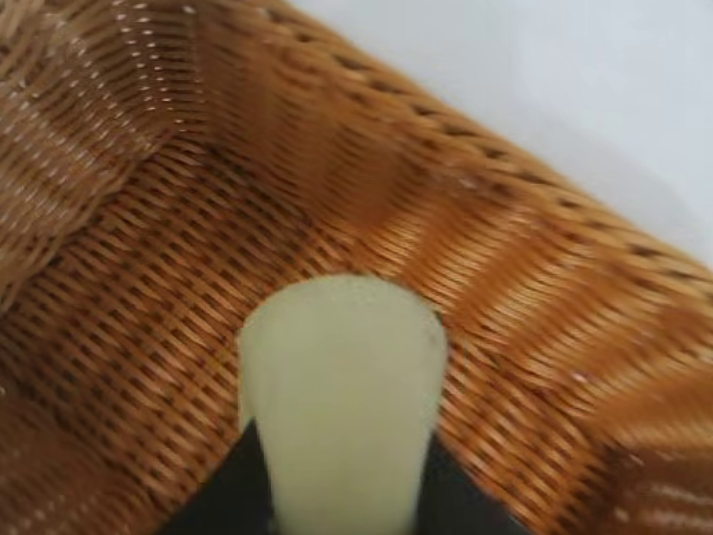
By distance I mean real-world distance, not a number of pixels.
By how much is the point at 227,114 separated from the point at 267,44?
49 mm

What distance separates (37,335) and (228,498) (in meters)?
0.198

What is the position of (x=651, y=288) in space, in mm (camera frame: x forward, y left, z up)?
(201, -82, -6)

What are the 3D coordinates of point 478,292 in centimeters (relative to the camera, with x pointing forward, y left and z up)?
(24.3, -4.2, -0.8)

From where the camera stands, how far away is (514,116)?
0.289 metres

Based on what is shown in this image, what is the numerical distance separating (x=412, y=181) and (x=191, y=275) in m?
0.094

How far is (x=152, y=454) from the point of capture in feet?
0.818

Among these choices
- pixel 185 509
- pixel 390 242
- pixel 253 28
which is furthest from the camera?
pixel 390 242

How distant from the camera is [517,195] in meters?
0.202

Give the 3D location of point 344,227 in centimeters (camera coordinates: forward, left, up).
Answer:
(26.5, 0.4, 1.5)

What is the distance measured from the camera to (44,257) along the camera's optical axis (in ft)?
0.852

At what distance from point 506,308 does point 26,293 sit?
0.172 metres

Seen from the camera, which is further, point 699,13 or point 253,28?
point 699,13

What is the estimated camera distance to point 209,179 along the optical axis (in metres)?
0.271

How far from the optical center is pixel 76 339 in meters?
0.256

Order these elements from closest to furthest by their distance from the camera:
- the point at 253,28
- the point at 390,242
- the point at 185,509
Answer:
the point at 185,509, the point at 253,28, the point at 390,242

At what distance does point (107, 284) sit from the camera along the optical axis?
0.856 feet

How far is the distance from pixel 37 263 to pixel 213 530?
0.210 meters

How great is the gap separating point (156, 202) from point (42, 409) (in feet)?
0.279

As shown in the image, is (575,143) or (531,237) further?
(575,143)

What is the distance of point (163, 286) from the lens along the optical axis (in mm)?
261

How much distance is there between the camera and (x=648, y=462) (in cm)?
25.4

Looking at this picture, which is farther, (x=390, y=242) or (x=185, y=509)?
(x=390, y=242)
